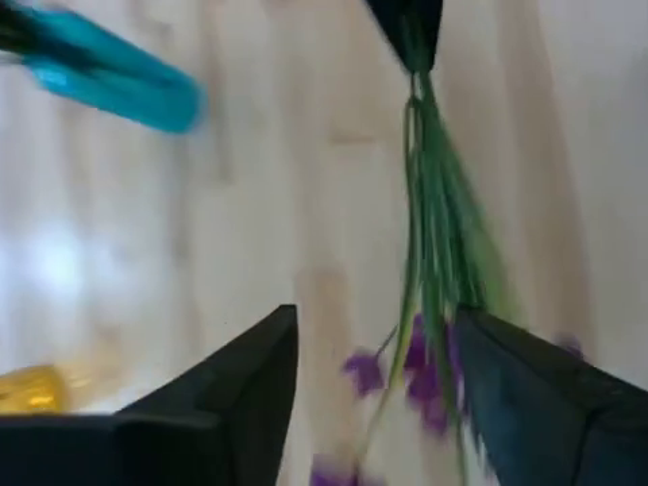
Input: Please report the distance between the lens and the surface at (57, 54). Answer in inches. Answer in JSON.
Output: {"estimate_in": 10.8}
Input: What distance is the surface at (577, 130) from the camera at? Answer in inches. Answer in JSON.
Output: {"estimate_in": 11.1}
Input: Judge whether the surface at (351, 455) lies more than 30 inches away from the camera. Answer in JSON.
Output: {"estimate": false}
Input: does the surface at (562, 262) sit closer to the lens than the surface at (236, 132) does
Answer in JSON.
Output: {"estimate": true}
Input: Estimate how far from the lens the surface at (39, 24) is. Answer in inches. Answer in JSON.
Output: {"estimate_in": 10.4}
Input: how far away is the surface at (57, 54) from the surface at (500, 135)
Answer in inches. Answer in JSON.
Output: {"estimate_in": 11.4}
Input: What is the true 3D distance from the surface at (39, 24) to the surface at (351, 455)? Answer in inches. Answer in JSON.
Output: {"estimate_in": 14.0}
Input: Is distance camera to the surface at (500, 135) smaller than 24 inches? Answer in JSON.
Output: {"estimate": true}
